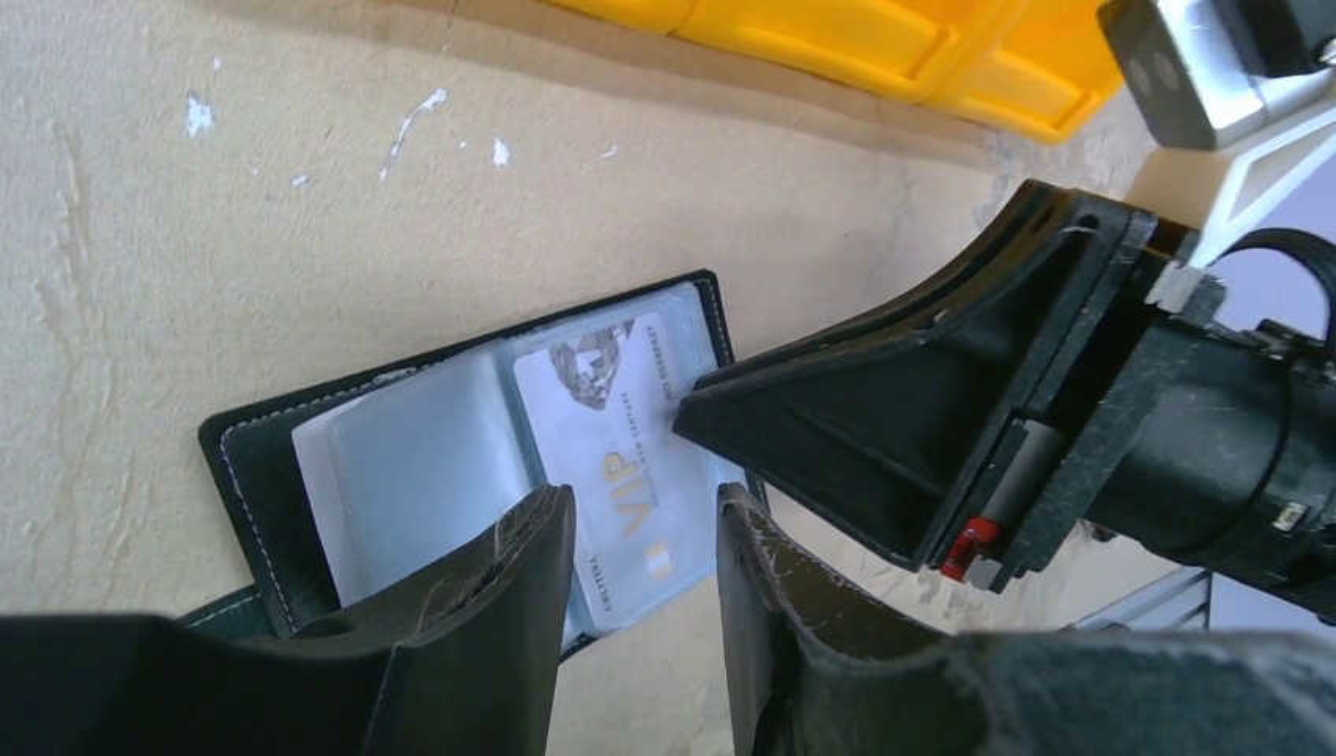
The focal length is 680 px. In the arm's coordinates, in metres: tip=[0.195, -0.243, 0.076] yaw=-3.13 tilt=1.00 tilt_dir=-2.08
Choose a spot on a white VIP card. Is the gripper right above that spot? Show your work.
White VIP card: at (605, 385)
Where the gripper would land: (532, 470)
Offset right in the image ≈ 0.023 m
Offset up in the image ≈ 0.024 m
Image right, in the arm's axes = (cos(yaw), sin(yaw)) = (cos(-3.13), sin(-3.13)) = (-1.000, -0.012)
Image up, in the arm's axes = (-sin(yaw), cos(yaw)) = (0.012, -1.000)
Move = offset right · image right + offset up · image up = 0.023 · (-1.000, -0.012) + 0.024 · (0.012, -1.000) = (-0.023, -0.024) m
Goal = tip + move = (0.195, -0.243) + (-0.023, -0.024) = (0.172, -0.267) m
Length of the move = √((-0.023)² + (-0.024)²) = 0.033 m
Lined up (within 0.02 m)? 0.033 ≥ 0.02, so no
